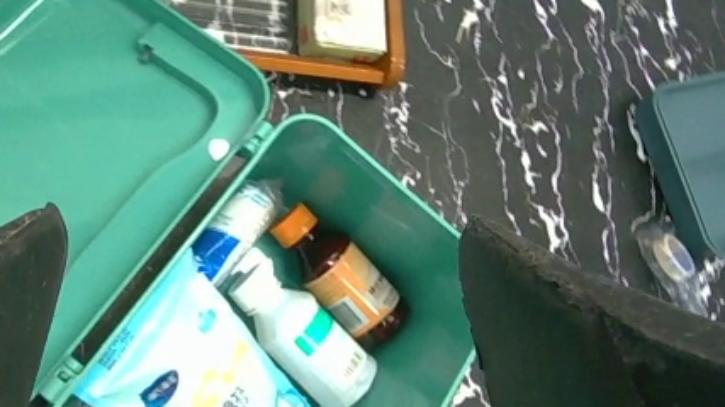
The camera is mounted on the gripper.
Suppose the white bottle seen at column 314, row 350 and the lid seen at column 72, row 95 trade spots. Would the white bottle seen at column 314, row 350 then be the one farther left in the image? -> Yes
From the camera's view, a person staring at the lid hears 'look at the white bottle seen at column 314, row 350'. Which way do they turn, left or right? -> Right
